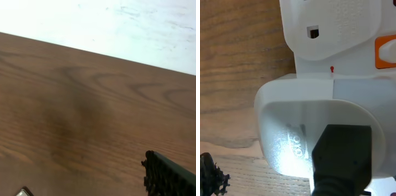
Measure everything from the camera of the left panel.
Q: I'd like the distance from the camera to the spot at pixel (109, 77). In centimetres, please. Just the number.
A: 50.5
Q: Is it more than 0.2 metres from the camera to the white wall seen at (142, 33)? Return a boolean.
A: true
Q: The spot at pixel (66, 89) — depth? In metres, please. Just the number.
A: 0.448
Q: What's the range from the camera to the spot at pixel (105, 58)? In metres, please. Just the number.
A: 0.541
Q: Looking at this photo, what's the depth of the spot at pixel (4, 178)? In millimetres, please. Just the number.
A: 306
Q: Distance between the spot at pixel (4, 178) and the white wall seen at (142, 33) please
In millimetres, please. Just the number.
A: 468
